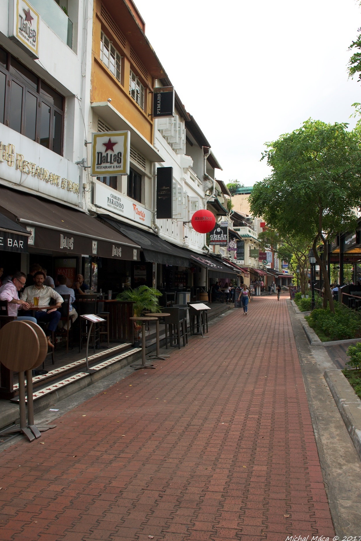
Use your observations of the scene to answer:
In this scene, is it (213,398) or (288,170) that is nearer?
(213,398)

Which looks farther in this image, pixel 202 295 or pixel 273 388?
pixel 202 295

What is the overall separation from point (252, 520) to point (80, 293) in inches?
288

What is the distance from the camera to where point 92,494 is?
11.7ft

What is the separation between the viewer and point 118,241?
963 centimetres

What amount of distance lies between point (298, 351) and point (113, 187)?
735 centimetres

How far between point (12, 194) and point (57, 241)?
1.56m

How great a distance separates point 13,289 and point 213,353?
551cm

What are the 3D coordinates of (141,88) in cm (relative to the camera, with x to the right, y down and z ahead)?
(-146, -686, 1566)

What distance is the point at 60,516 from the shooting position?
3218 millimetres

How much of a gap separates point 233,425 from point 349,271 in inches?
2070

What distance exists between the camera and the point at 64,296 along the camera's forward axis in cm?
825

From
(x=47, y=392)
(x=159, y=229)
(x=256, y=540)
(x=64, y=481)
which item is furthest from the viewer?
(x=159, y=229)

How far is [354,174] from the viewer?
40.6 ft

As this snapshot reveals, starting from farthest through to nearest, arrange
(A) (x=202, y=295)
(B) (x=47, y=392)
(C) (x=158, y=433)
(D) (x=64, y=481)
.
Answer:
(A) (x=202, y=295)
(B) (x=47, y=392)
(C) (x=158, y=433)
(D) (x=64, y=481)

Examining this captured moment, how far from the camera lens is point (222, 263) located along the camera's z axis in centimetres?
2994

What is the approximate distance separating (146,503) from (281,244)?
48.1 metres

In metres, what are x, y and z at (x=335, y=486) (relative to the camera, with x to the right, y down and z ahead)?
(1.38, 1.92, 3.70)

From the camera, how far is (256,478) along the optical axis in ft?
12.5

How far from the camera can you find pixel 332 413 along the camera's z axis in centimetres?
578

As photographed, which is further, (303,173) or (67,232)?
(303,173)

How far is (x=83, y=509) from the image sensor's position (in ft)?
10.9

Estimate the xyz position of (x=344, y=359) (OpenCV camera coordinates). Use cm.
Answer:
(361, 197, 916)
